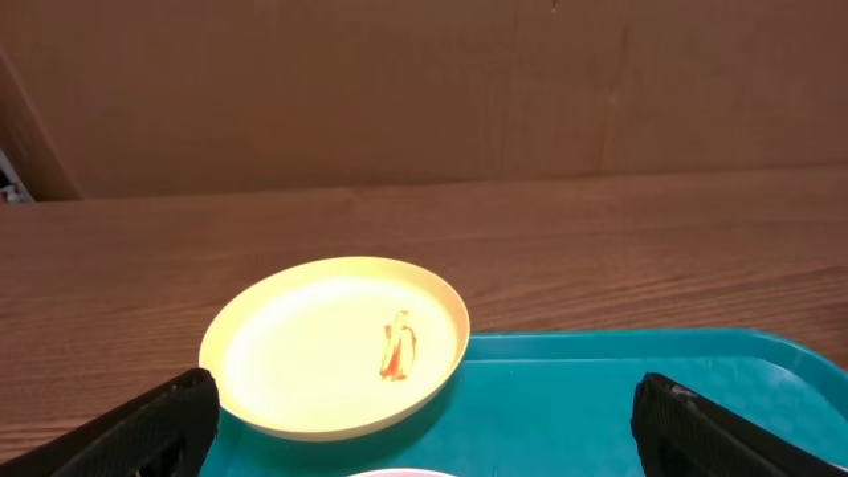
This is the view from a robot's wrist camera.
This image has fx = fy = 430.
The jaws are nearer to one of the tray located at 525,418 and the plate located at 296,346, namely the tray.
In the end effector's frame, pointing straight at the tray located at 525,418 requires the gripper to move down.
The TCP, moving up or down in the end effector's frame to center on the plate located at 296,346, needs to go 139 mm down.
